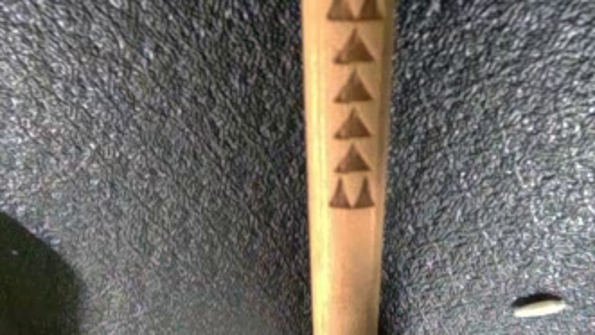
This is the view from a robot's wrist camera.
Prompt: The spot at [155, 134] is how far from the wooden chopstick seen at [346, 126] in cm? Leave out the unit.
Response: 2.3

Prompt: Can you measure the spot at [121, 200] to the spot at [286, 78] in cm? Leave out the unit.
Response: 2.9

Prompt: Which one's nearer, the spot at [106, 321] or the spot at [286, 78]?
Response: spot at [286, 78]

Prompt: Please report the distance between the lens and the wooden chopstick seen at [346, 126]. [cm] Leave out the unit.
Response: 6.1

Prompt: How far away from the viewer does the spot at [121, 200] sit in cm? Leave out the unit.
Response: 7.6

